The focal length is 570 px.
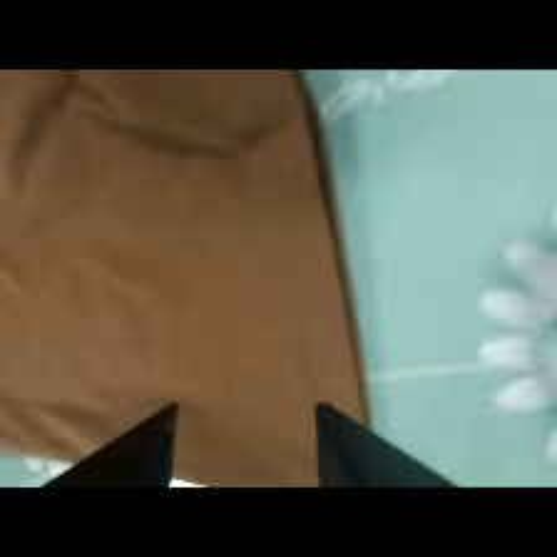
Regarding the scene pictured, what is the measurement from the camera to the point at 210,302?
11.03 inches

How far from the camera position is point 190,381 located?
1.009ft

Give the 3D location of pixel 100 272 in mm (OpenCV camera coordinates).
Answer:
(-75, -20, 304)

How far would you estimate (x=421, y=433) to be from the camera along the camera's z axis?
0.258 m

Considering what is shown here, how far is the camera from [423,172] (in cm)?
21.2

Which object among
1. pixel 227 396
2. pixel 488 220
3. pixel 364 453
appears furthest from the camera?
pixel 227 396

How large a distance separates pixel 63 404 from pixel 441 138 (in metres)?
0.271

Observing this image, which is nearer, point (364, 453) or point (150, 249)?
point (364, 453)

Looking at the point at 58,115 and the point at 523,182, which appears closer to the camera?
the point at 523,182

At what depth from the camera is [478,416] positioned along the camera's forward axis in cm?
24.2

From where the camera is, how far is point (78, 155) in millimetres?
281

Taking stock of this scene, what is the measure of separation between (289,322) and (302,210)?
5.4 cm

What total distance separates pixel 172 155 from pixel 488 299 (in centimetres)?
14.7

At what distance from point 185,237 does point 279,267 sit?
0.161 feet

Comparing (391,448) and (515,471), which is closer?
(391,448)

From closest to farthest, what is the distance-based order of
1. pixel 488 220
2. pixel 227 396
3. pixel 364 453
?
1. pixel 364 453
2. pixel 488 220
3. pixel 227 396

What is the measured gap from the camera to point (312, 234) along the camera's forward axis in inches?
9.54

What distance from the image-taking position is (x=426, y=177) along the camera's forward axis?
0.213 metres

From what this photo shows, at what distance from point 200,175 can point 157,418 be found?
0.122 metres

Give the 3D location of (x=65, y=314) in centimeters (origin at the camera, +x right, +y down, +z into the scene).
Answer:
(-10.2, 0.3, 33.1)

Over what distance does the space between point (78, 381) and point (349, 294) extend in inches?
7.35

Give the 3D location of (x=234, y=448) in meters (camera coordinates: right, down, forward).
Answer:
(-0.004, 0.077, 0.314)

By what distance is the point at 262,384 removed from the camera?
28.7cm
